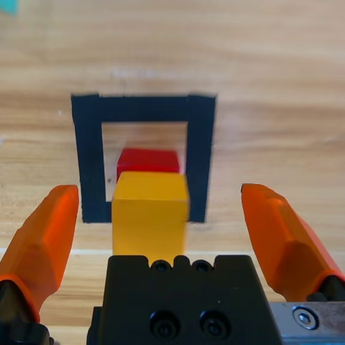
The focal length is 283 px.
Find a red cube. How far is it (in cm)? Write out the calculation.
Position in the image: (148, 160)
Endpoints: (117, 164), (178, 157)
Size in the image = √((178 - 117)² + (164 - 157)²) = 61 px
Physical size ≈ 4.5 cm
Distance from the camera = focal length · physical size / size in the image = 283 · 4.5 / 61 = 20.9 cm
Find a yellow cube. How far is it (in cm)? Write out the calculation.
Position in the image: (149, 216)
Endpoints: (112, 217), (187, 217)
Size in the image = 187 - 112 = 75 px
Physical size ≈ 3.8 cm
Distance from the camera = focal length · physical size / size in the image = 283 · 3.8 / 75 = 14.3 cm
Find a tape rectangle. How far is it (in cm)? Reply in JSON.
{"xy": [86, 159], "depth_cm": 21.5}
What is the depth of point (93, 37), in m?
0.185
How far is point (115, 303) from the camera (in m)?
0.070
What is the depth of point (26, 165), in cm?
21.8
